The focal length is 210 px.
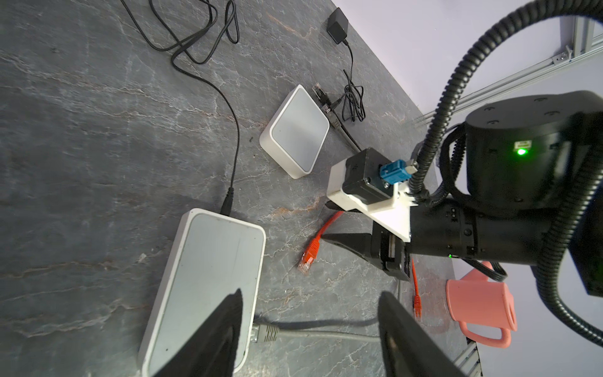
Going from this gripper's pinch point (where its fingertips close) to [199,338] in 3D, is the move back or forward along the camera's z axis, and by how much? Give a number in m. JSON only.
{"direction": "back", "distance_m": 0.027}

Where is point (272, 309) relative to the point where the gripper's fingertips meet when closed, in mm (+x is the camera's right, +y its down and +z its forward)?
(-32, 65, 118)

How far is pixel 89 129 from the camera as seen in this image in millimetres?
148

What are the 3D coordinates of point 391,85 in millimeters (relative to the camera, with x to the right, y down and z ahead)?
(248, -271, 614)

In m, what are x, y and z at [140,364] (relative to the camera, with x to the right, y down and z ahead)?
(-0.103, 0.104, 0.132)

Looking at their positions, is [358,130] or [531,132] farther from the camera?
[358,130]

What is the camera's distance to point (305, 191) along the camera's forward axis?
0.281 meters

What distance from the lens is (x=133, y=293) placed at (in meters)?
0.145

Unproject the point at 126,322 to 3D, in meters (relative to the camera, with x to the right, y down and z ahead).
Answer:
(-0.118, 0.085, 0.140)

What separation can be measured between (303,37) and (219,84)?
20.7 centimetres

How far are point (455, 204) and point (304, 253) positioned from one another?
16.3 cm

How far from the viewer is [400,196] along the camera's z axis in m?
0.182

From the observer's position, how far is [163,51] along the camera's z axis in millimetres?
193

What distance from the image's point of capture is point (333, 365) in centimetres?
24.9

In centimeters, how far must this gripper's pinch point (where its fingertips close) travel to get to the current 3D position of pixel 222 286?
9.7

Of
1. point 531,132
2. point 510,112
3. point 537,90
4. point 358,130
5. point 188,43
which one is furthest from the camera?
point 537,90

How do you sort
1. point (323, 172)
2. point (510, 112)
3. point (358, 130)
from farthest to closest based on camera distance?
point (358, 130), point (323, 172), point (510, 112)

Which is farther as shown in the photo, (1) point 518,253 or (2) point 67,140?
(1) point 518,253

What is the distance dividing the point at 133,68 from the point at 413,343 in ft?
0.810

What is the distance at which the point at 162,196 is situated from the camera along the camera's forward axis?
16.9 cm

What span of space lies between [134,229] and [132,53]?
0.445ft

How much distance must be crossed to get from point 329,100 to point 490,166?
24.2 centimetres

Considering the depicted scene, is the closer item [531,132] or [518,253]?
[531,132]

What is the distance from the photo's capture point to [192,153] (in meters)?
0.192

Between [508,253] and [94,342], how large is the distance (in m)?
0.297

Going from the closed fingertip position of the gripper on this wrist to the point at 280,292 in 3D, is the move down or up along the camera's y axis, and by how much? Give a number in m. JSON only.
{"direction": "down", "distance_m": 0.054}

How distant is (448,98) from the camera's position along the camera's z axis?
12.7 cm
